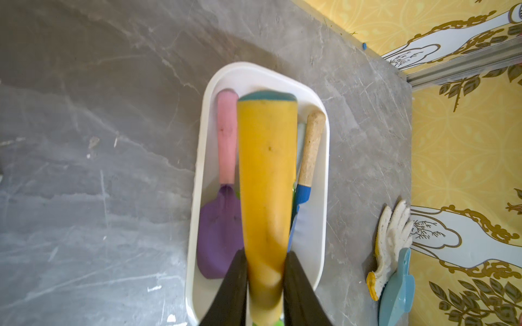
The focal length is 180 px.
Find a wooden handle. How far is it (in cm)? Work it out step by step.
Location: (316, 119)
Endpoints: (302, 184), (318, 110)
Size in pixels = √((318 − 302)² + (184 − 110)²) = 76 px
True size ≈ 8.7 cm
Distance from the camera = focal length × true size / size in pixels = 180 × 8.7 / 76 = 20.6 cm
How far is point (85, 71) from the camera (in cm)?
16.7
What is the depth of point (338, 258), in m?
0.343
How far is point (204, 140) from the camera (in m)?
0.156
